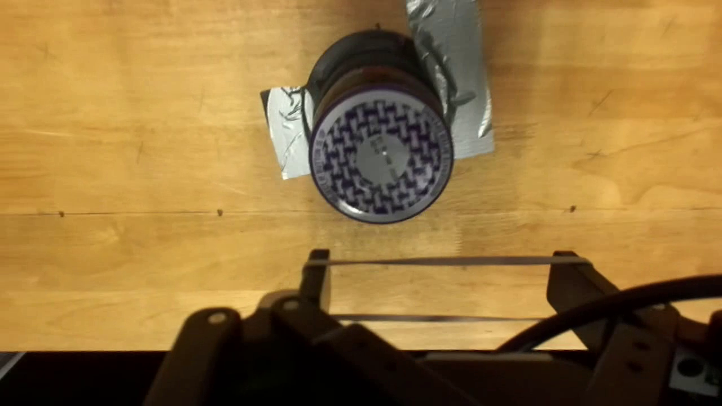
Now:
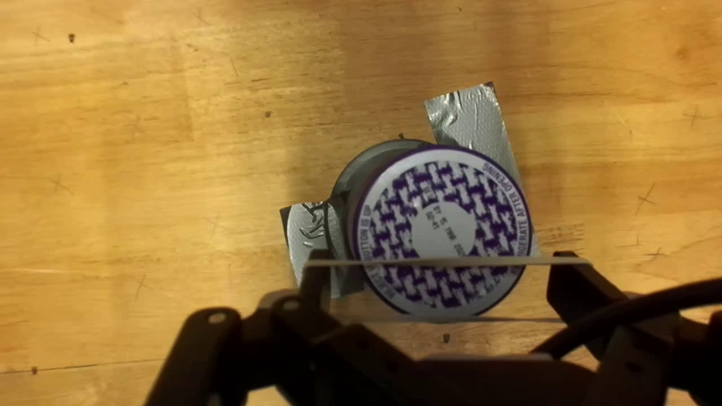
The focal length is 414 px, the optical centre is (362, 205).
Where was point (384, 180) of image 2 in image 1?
[338, 111]
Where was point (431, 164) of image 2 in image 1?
[379, 102]
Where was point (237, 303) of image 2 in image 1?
[226, 172]
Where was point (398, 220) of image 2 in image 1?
[347, 144]
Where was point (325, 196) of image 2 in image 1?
[302, 82]
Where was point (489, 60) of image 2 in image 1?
out of view
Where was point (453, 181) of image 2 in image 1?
[396, 118]
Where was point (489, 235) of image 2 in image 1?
[418, 165]
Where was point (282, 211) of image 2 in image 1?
[262, 93]
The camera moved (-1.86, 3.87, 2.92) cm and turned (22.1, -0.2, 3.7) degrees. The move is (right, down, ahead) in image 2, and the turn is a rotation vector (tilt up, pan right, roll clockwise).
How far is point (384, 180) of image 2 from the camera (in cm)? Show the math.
In image 1: (338, 111)
Lens distortion: small
Without the rotation = (338, 111) rotated by (-22.1, 0.2, -3.7) degrees = (339, 274)
Parallax in y = 274 − 180 = 94 px
Pixels from centre = 274 − 205 = 69 px
Depth = (focal length × move down − pixels from centre × move ahead) ÷ parallax = (414 × 3.87 − 69 × 2.92) ÷ 94 = (1602.18 − 201.48) ÷ 94 = 1400.7 ÷ 94 = 14.9 cm
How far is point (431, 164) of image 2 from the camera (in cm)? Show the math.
In image 1: (379, 102)
Lens distortion: small
Without the rotation = (379, 102) rotated by (-22.1, 0.2, -3.7) degrees = (379, 263)
Parallax in y = 263 − 164 = 99 px
Pixels from centre = 263 − 205 = 58 px
Depth = (focal length × move down − pixels from centre × move ahead) ÷ parallax = (414 × 3.87 − 58 × 2.92) ÷ 99 = (1602.18 − 169.36) ÷ 99 = 1432.82 ÷ 99 = 14.5 cm
